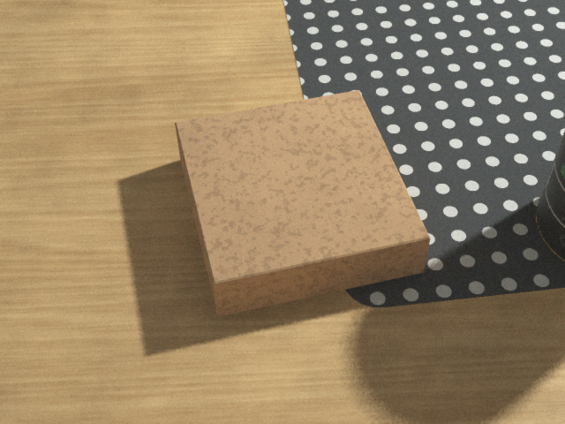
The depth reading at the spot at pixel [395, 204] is 406 millimetres.
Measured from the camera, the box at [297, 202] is 407 millimetres away.
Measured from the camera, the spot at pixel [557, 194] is 400 millimetres away.
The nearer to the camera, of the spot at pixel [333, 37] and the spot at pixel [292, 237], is the spot at pixel [292, 237].
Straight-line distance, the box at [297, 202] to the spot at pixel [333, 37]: 183 millimetres.
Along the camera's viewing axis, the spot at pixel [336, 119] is 447 millimetres out.
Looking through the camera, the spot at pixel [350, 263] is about 391 millimetres away.
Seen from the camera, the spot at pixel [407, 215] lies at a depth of 401 millimetres.
